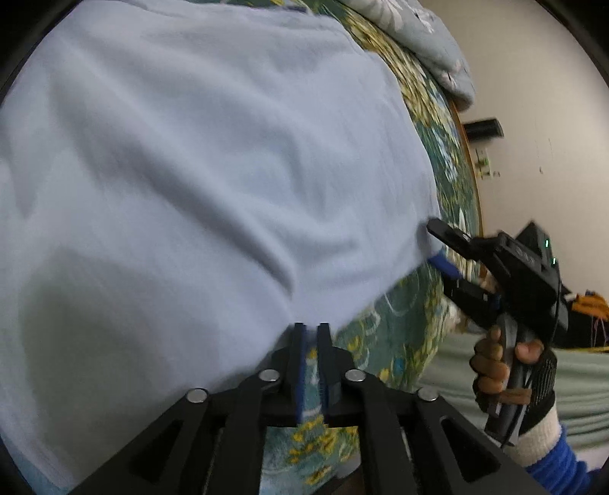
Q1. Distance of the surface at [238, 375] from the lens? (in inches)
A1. 3.8 in, roughly.

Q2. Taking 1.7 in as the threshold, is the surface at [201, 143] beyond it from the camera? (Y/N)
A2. Y

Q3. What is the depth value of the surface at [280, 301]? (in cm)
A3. It's 11.1 cm away.

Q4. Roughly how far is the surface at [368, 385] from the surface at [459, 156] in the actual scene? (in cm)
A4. Just about 62.1 cm.

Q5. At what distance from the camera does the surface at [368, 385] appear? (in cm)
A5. It's about 7.1 cm away.

